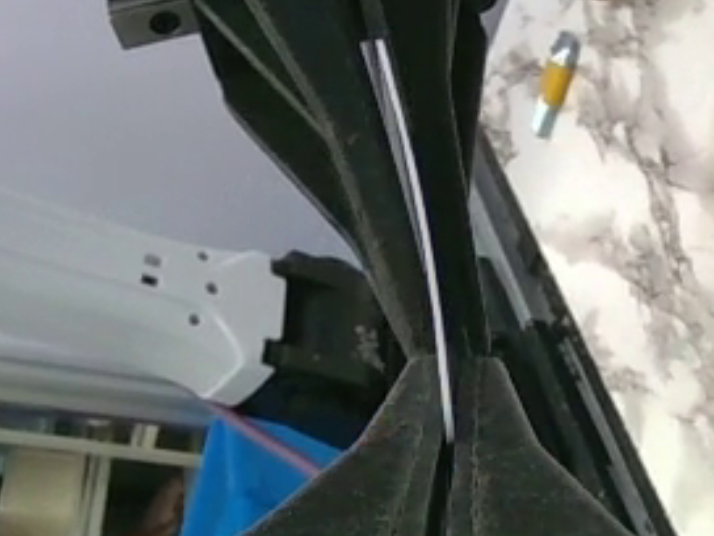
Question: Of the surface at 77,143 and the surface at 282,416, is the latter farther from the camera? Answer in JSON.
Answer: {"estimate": false}

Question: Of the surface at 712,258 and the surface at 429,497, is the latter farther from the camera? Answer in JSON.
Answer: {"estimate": false}

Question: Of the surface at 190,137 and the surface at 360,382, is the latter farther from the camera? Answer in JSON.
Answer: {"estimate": false}

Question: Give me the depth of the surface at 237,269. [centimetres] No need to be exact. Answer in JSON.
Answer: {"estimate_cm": 52}

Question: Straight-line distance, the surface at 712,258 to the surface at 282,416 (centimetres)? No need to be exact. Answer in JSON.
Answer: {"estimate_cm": 23}

